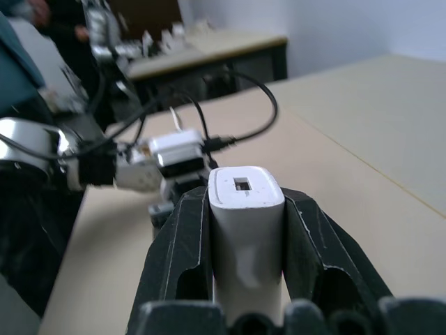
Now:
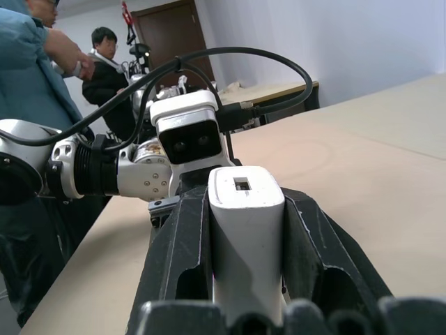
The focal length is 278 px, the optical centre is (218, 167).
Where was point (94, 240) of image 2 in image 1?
[87, 227]
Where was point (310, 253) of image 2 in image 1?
on the gripper
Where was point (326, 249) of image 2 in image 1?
on the gripper
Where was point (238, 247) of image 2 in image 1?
moved
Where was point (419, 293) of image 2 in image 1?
hidden
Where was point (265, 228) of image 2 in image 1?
moved
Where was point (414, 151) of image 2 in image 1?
[355, 150]
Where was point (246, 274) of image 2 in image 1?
moved
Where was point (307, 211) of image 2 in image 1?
on the gripper
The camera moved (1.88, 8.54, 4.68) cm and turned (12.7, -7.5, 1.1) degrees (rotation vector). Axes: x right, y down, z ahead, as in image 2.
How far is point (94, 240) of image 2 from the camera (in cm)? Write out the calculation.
Same point in image 1: (87, 227)
Lens distortion: small
Without the rotation = (87, 227) rotated by (-12.7, 7.5, -1.1) degrees = (123, 293)
Disparity in y = 293 − 240 = 53 px
Pixels from centre = 293 − 167 = 126 px
Depth = (focal length × move down − pixels from centre × move ahead) / disparity = (278 × 8.54 − 126 × 4.68) / 53 = (2374.12 − 589.68) / 53 = 1784.44 / 53 = 33.7 cm
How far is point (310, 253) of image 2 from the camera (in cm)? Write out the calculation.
Same point in image 1: it moves with the camera, so can't triangulate
Estimated depth ≈ 6.3 cm
